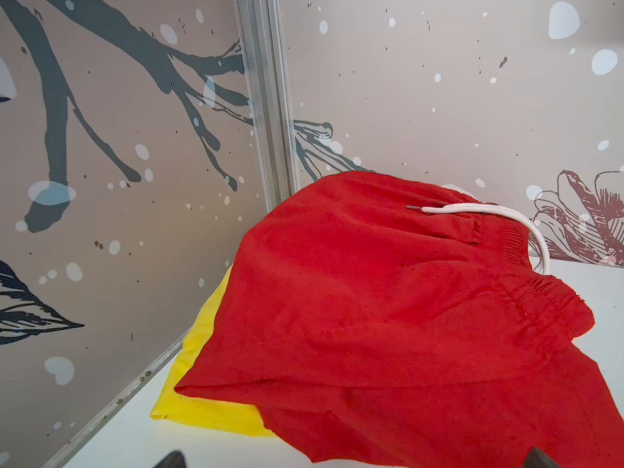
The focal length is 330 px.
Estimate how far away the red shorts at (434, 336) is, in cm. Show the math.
Actual size ≈ 25.9 cm
Endpoints: (226, 290), (600, 373)
Apparent size = sqrt((600 - 226)^2 + (373 - 290)^2) = 383 px
Distance from the camera = focal length * actual size / apparent size = 330 * 25.9 / 383 = 22.3 cm
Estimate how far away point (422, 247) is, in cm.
26.9
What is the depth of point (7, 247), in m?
0.234
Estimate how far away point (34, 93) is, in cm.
23.7
